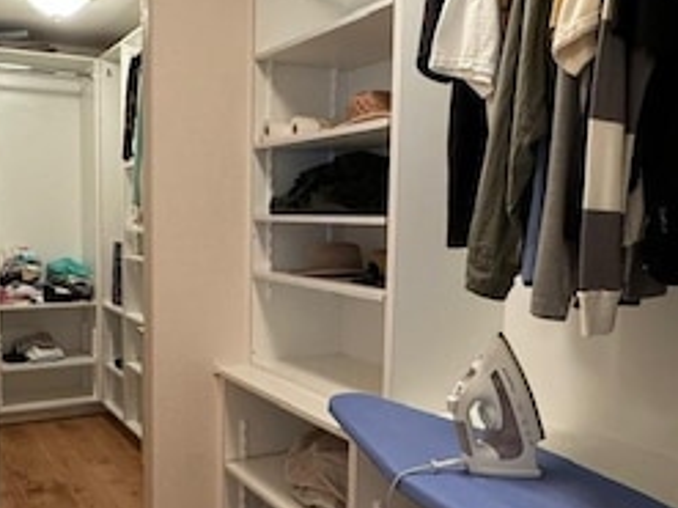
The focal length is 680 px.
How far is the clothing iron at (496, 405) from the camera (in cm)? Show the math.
Edges: (492, 338), (536, 477)
True span across the line of sight ~ 24.7 cm
Span in the image = sqrt((536 - 492)**2 + (477 - 338)**2) = 146 px
Depth = focal length * true span / span in the image = 680 * 24.7 / 146 = 115.0 cm
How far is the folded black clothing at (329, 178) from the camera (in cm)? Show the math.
Edges: (270, 200), (387, 202)
True span across the line of sight ~ 35.6 cm
Span in the image = sqrt((387 - 270)**2 + (202 - 200)**2) = 117 px
Depth = focal length * true span / span in the image = 680 * 35.6 / 117 = 206.9 cm
